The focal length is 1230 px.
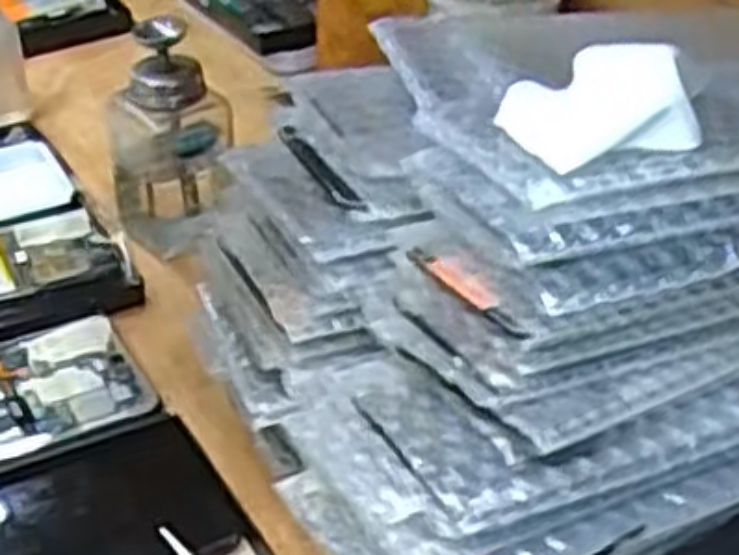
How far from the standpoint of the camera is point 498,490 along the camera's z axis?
37.7 cm

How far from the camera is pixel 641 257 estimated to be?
39.0cm

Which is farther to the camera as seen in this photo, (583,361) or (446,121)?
(446,121)

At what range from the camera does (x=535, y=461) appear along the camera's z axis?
38.6 centimetres

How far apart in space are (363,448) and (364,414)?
0.036 ft

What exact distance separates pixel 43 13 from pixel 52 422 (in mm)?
465

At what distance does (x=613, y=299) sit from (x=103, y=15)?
0.600m

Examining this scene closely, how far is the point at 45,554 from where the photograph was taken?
18.22 inches

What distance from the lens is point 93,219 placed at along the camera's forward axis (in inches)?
25.37

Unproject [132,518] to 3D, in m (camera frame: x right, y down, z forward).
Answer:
(-0.092, 0.094, 0.474)

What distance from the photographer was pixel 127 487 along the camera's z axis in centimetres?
48.9

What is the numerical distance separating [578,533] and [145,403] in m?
0.209

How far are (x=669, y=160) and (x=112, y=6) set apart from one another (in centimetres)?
59.9

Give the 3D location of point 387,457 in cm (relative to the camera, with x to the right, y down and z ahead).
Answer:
(0.5, 5.8, 39.9)

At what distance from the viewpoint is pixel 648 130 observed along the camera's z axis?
0.388 m

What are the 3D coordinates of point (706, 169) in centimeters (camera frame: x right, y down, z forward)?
(10.3, -3.3, 39.6)

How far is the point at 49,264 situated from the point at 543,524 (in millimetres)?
311

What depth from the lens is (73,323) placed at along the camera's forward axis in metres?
0.563

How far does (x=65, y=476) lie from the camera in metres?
0.491
